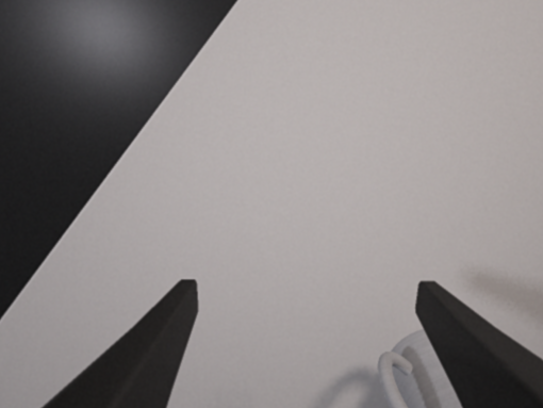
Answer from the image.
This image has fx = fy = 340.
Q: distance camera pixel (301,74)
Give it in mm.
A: 228 millimetres
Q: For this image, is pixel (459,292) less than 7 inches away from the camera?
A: no
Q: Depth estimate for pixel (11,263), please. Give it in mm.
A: 1228 millimetres
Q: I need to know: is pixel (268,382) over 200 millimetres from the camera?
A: yes
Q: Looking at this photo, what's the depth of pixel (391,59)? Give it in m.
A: 0.222 metres
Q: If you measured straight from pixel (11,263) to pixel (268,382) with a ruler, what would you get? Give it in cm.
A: 126.9 centimetres
